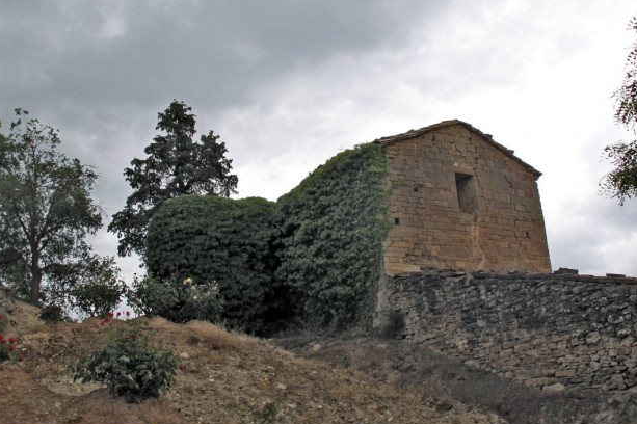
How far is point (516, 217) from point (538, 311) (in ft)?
21.2

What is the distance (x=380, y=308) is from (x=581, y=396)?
5.57 metres

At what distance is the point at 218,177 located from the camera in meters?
27.6

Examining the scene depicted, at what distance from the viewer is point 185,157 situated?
27.1 m

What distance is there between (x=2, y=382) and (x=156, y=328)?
491 centimetres

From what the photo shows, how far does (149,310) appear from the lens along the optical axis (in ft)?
52.8

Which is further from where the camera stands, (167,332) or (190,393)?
(167,332)

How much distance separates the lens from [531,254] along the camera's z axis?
1749 cm

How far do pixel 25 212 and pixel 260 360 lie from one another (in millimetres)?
13764

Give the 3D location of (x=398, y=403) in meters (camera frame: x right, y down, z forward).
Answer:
(1.43, 3.43, 11.10)

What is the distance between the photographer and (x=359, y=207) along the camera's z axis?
1634 cm

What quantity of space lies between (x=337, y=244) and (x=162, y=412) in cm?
980

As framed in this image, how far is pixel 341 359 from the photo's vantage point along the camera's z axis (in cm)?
1352

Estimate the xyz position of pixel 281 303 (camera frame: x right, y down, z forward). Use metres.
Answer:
(-1.13, 2.79, 18.81)

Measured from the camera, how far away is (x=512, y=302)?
1213 cm

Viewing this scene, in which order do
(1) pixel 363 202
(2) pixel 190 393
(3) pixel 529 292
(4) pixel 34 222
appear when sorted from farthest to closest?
1. (4) pixel 34 222
2. (1) pixel 363 202
3. (3) pixel 529 292
4. (2) pixel 190 393

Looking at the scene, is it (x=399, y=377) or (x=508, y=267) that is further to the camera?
(x=508, y=267)

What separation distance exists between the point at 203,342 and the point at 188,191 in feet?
48.9

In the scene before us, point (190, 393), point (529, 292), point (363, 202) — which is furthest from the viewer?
point (363, 202)

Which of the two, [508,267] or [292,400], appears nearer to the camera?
[292,400]

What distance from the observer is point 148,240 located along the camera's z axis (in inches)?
749

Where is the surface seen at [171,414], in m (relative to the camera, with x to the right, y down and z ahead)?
(-1.77, 2.45, 7.54)

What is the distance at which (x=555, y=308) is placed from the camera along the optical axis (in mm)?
11322
